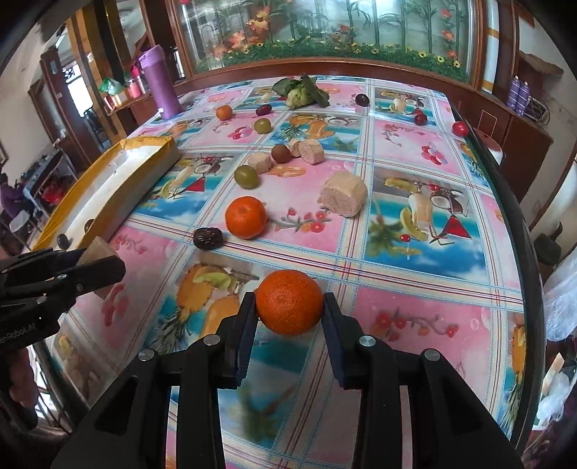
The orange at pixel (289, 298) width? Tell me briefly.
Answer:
Roughly 3.4 centimeters.
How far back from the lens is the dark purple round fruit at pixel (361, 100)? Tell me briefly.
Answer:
I'd estimate 33.5 centimeters.
